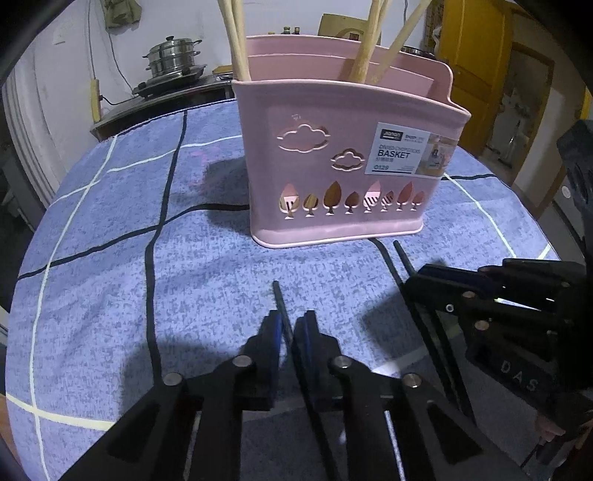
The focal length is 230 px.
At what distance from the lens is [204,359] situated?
0.109 metres

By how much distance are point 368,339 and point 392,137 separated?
11.5 centimetres

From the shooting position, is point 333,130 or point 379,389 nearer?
point 379,389

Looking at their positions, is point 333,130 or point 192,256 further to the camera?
point 192,256

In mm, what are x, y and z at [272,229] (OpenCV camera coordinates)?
(-14, -20, 153)

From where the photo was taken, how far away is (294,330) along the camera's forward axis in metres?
0.123

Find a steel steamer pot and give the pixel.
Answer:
(172,61)

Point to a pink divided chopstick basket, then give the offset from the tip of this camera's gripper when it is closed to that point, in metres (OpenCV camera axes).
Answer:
(344,155), offset (0.028, -0.091, -0.018)

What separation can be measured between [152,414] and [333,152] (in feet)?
0.458

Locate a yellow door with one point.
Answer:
(478, 66)

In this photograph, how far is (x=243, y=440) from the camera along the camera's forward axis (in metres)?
0.086

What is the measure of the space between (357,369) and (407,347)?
0.210ft

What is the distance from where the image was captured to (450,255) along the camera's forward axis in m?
0.157

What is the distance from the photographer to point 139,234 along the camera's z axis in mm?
161

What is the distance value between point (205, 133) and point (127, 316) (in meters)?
0.278

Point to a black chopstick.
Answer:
(278, 300)

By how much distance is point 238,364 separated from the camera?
0.079 m

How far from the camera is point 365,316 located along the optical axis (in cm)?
12.8

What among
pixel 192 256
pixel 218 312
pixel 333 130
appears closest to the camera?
pixel 333 130

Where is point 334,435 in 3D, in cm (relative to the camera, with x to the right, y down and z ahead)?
(2.1, 9.0, 8.8)

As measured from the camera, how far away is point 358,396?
58mm
